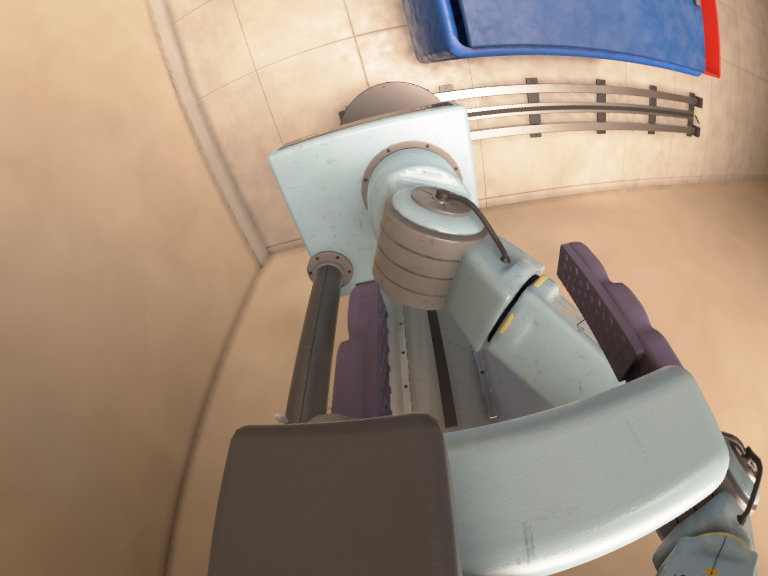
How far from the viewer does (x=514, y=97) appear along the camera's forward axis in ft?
3.645

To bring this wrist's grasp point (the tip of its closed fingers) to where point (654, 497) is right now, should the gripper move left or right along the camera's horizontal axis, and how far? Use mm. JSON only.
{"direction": "right", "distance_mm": 47}

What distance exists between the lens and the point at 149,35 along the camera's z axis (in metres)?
0.678

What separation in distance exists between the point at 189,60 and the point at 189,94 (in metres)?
0.182

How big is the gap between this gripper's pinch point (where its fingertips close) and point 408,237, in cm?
17.1

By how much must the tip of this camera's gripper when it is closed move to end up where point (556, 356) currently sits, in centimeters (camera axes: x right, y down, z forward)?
(13.9, 5.2, 9.5)

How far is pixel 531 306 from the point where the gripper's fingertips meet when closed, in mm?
165

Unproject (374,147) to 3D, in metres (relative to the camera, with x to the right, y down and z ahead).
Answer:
(-0.014, -0.213, 0.428)

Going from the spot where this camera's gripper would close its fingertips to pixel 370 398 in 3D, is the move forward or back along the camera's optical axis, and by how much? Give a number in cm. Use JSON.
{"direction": "back", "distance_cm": 4.2}

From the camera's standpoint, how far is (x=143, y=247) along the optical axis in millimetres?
776

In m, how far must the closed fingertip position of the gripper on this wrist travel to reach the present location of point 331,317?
0.351

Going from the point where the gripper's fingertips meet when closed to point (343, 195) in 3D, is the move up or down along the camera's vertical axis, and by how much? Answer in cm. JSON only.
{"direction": "up", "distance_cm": 15.5}

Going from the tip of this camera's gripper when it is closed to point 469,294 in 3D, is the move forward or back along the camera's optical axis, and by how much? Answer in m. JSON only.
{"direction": "forward", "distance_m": 0.159}

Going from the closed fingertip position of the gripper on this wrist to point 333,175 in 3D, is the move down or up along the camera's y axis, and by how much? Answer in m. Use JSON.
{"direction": "up", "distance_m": 0.182}

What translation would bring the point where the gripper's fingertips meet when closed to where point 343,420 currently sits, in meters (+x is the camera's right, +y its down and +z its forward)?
(-0.006, 0.016, -0.079)

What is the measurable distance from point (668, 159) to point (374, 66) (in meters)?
1.847

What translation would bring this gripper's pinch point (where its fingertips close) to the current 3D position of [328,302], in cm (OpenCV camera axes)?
(-8.8, 2.0, 35.6)

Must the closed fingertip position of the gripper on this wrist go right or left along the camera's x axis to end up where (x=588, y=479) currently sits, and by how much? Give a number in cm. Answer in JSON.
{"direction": "right", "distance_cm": 3.5}

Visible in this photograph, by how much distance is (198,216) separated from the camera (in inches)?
42.97

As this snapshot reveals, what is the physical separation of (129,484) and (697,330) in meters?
1.815
